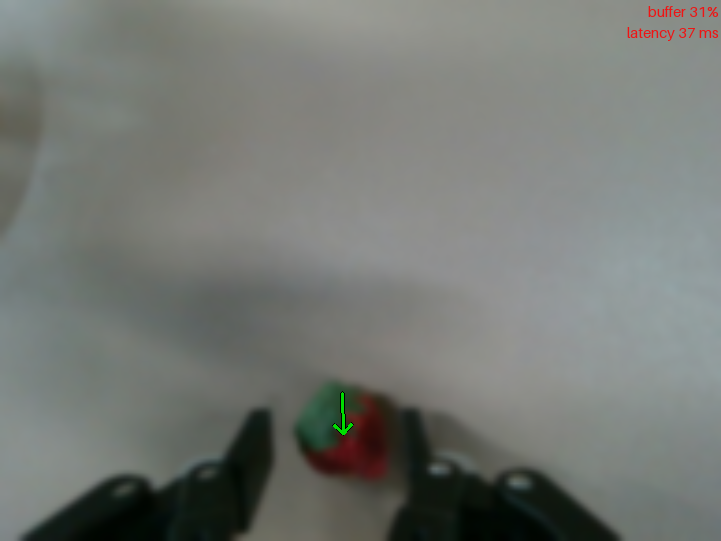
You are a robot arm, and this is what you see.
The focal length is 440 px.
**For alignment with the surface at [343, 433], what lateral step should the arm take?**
right: 0.4 centimeters

